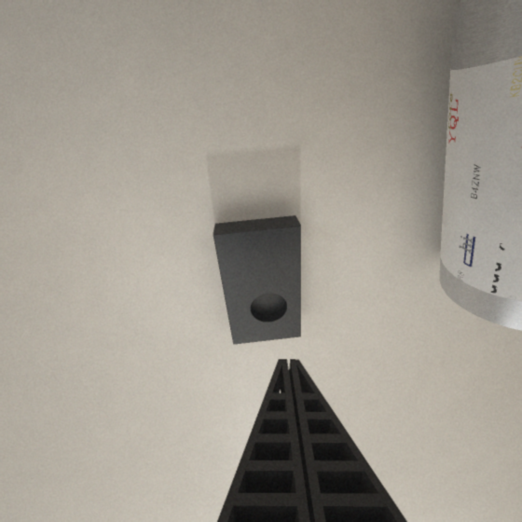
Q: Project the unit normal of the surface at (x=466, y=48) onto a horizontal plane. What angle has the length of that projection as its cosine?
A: 8°
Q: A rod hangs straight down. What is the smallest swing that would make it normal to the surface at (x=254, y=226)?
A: 89°
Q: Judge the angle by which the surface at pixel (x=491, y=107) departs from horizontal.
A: 75°
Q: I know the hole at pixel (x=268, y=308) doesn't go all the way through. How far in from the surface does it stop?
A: 0.7 cm
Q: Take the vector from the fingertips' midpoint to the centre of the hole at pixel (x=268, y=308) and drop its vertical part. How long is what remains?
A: 1.2 cm
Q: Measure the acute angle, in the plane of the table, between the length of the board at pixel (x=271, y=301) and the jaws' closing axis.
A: 85°
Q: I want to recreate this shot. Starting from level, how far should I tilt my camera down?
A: 60°
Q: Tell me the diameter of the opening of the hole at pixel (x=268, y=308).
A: 2.0 cm
